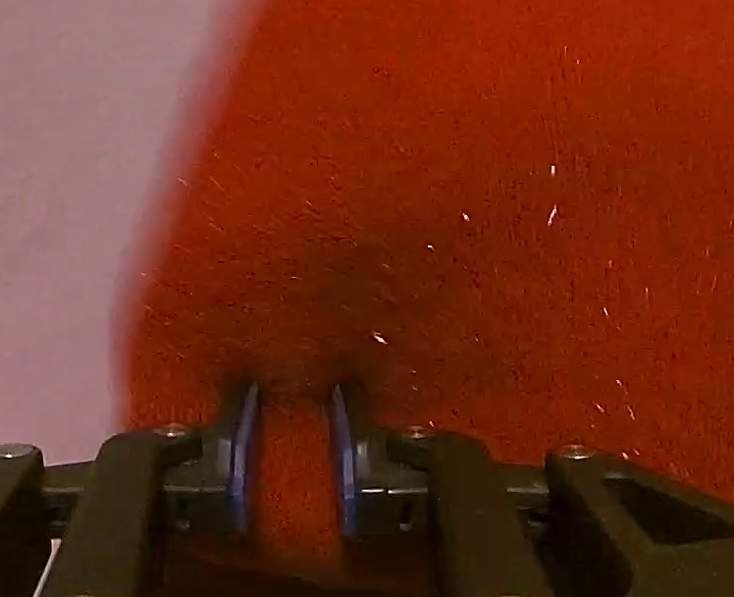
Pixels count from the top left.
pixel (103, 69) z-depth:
28.6 cm.
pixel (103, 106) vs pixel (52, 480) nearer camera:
Pixel (52, 480).
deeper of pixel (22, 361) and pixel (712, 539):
Pixel (22, 361).
